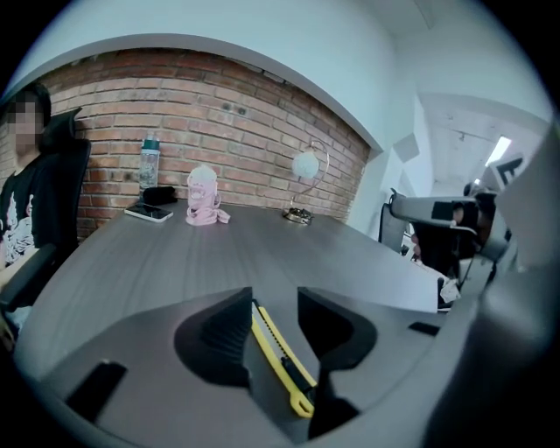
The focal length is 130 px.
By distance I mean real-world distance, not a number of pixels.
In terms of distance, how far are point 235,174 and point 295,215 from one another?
341mm

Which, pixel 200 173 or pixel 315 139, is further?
pixel 315 139

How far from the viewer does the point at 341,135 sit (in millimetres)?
740

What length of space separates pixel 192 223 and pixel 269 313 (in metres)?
0.319

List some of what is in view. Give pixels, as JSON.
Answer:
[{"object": "knife", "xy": [278, 355]}]

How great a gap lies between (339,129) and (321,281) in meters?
0.920

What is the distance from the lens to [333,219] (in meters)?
0.922

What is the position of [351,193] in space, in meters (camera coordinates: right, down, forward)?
(0.618, -0.247, 1.011)

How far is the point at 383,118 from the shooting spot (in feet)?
2.212

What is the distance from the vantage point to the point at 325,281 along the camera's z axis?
0.264 m

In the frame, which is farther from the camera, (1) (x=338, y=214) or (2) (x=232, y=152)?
(1) (x=338, y=214)

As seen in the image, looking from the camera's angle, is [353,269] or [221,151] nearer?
[353,269]

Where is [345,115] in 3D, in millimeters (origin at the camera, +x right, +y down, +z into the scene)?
(391, -628, 587)

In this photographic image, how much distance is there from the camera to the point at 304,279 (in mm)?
257

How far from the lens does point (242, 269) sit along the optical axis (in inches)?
9.53

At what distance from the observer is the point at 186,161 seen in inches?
18.01

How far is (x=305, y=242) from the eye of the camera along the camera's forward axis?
42.9 centimetres

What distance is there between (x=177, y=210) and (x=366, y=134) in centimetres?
115.6
